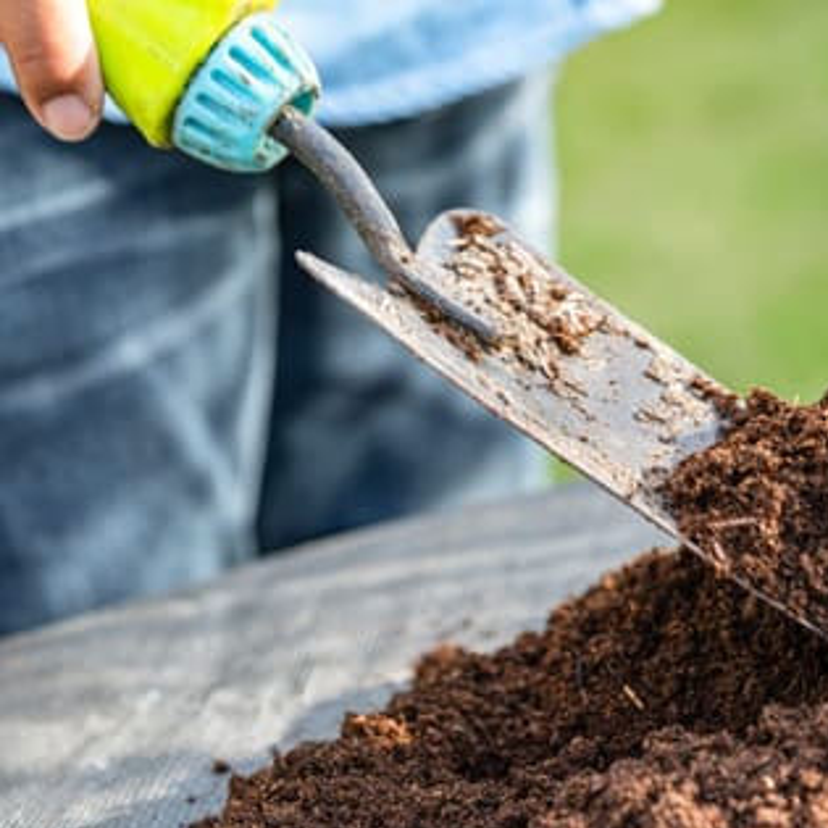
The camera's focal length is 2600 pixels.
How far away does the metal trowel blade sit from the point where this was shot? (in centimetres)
Seen from the camera, the metal trowel blade lies at a depth of 60.3 cm.
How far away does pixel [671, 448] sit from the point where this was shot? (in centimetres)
Seen from the camera, pixel [671, 448] lies at a depth of 59.4 cm.
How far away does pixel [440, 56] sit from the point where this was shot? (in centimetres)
Seen from the camera, pixel [440, 56] lies at a depth of 74.5 cm.
